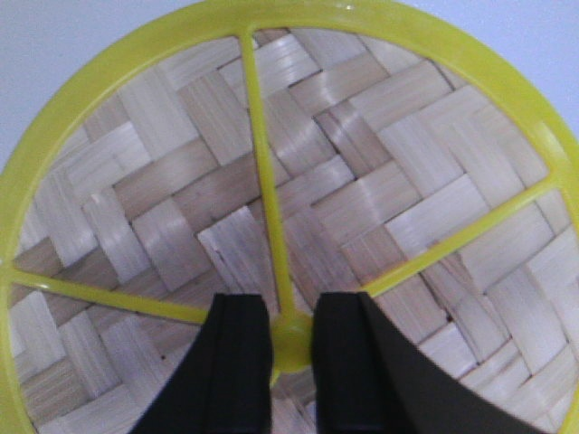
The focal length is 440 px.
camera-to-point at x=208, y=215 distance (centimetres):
13.6
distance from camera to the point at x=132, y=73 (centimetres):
15.1
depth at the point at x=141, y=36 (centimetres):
15.1
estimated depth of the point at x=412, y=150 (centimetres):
14.6
